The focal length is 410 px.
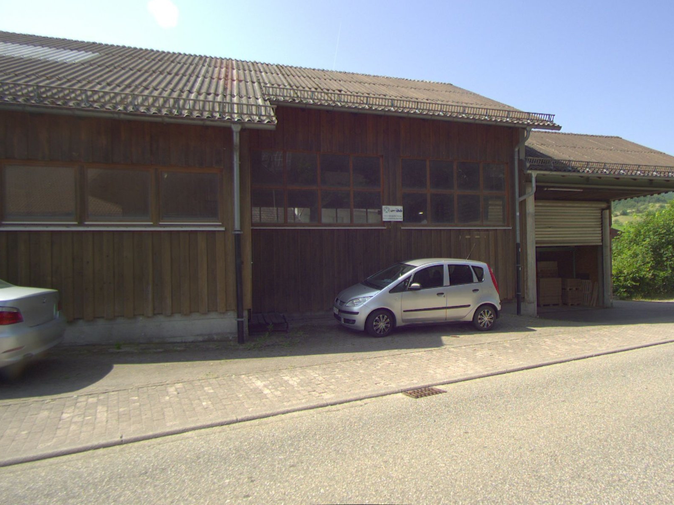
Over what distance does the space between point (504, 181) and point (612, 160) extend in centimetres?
428

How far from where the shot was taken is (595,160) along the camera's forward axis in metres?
13.2

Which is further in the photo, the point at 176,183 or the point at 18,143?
the point at 176,183

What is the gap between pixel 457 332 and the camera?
27.9 ft

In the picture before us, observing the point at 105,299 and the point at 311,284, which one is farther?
the point at 311,284

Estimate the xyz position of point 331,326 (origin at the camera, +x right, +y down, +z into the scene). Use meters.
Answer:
(-0.11, 1.59, 9.23)

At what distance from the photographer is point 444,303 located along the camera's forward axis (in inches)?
350

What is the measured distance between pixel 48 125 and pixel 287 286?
5.55 m

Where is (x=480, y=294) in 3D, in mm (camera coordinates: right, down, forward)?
(3213, 900, 9038)

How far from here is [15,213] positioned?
8.34 metres

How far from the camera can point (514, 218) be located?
469 inches

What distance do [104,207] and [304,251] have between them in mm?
4389

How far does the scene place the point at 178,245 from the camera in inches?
304

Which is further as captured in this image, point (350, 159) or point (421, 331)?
point (350, 159)

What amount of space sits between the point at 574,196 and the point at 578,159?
255 inches

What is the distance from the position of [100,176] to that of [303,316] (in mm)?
5197

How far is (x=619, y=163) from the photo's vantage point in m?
13.1

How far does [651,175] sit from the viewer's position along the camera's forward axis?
1315 centimetres

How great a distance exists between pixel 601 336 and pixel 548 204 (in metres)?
11.1

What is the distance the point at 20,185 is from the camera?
8.43 meters

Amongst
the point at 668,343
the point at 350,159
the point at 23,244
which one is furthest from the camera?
the point at 350,159

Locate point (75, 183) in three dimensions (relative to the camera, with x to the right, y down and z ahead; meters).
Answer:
(-4.46, -1.13, 7.43)

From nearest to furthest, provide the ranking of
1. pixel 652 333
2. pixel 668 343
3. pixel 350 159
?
pixel 668 343 → pixel 652 333 → pixel 350 159
